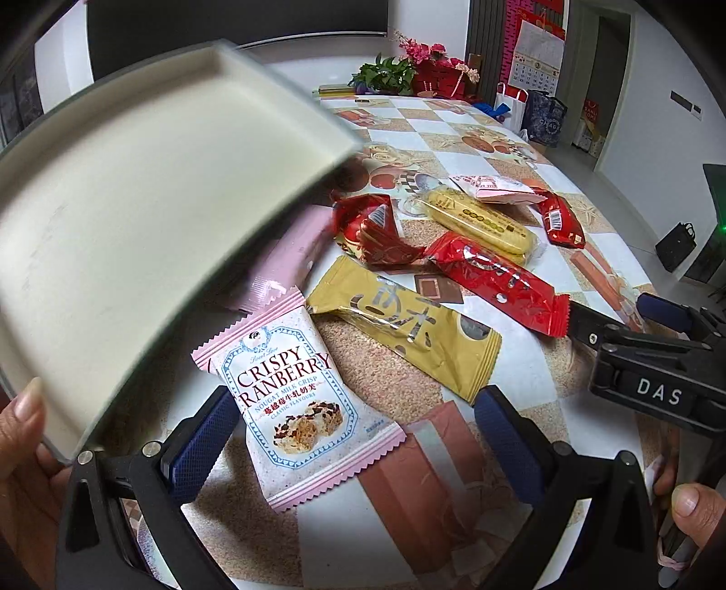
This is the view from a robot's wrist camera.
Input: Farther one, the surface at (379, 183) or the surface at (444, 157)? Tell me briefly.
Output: the surface at (444, 157)
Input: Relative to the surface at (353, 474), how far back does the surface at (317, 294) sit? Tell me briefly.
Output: 40 millimeters more distance.
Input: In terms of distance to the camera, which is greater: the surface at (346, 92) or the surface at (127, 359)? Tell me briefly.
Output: Looks like the surface at (346, 92).
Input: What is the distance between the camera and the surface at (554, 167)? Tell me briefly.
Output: Depth: 251 millimeters.
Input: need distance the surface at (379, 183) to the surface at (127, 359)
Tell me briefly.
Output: About 205 millimeters apart.
